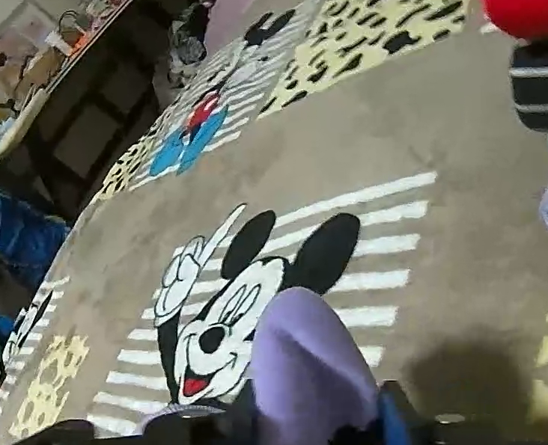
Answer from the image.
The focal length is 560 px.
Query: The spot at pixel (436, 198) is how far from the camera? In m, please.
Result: about 0.308m
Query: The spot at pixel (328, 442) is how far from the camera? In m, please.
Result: about 0.122m
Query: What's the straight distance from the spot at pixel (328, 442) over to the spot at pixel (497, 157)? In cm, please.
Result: about 22.4cm
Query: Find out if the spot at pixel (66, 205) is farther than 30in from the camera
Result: yes
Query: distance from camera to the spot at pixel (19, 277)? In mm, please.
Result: about 1293mm
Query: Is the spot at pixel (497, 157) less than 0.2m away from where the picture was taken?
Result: no
